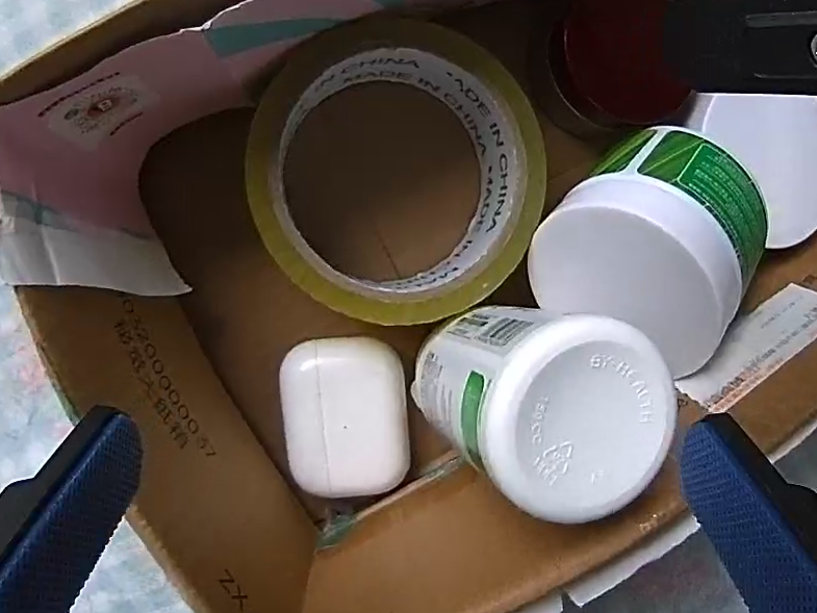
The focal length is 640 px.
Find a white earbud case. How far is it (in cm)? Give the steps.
Position in the image: (343, 414)
Edge pixels: (281, 422), (407, 413)
Span in the image = sqrt((407 - 281)^2 + (422 - 413)^2) = 126 px
Actual span: about 4.4 cm
Depth = focal length * actual span / span in the image = 640 * 4.4 / 126 = 22.3 cm
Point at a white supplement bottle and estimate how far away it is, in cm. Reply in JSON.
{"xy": [544, 414], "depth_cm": 13.4}
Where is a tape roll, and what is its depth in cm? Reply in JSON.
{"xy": [399, 170], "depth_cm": 23.3}
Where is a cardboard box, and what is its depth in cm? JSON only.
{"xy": [248, 596], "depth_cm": 14.9}
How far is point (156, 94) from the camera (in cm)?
17.1
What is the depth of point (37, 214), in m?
0.142
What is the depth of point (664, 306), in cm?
17.6
